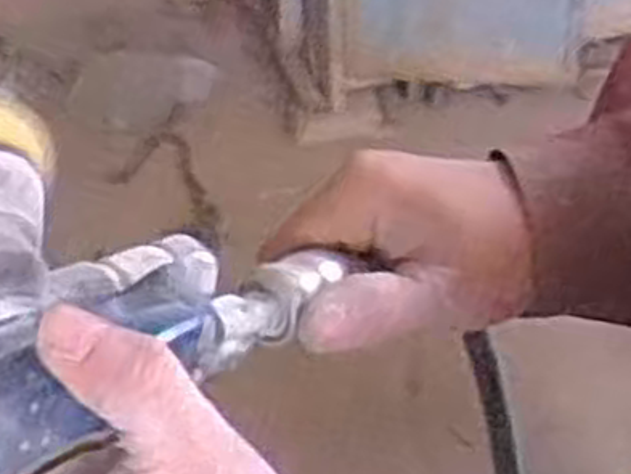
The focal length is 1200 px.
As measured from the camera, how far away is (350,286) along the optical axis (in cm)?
41.0

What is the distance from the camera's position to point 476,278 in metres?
0.421

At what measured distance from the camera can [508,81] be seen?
9.283 ft

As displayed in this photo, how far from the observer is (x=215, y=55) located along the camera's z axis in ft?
9.420

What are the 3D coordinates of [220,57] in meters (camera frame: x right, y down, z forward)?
(-0.227, -0.431, 2.868)

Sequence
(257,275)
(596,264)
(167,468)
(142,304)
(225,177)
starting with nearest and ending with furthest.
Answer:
(167,468)
(142,304)
(257,275)
(596,264)
(225,177)

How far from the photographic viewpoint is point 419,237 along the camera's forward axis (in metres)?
0.422

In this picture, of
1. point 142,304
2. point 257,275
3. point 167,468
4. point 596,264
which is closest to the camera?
point 167,468

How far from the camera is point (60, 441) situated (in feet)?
0.975

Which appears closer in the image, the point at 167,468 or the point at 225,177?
the point at 167,468

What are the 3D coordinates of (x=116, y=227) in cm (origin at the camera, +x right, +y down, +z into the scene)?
(-43.9, -2.1, 262.5)

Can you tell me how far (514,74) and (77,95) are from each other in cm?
100.7

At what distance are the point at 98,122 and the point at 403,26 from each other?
71.1cm

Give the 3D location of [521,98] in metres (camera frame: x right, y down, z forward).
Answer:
(0.481, -0.325, 2.880)

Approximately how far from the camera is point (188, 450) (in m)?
0.307

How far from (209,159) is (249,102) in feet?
0.661

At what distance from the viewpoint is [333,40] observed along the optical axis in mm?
2637

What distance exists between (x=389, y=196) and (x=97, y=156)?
228.8 centimetres

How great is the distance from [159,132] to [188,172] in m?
0.117

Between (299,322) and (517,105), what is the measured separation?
2562 millimetres

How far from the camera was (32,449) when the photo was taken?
0.293 metres

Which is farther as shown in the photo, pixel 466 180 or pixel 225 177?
pixel 225 177
